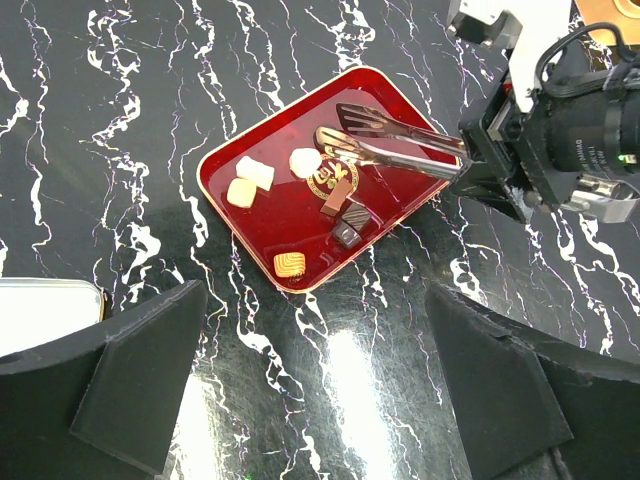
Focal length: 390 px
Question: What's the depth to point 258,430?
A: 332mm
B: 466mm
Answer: A

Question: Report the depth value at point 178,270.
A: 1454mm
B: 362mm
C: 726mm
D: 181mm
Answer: B

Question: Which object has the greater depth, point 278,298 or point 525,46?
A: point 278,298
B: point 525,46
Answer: A

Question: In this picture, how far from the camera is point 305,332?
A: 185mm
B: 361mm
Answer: B

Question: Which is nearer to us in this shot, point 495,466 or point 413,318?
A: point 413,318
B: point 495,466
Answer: B

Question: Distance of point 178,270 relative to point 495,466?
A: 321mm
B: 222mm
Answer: A

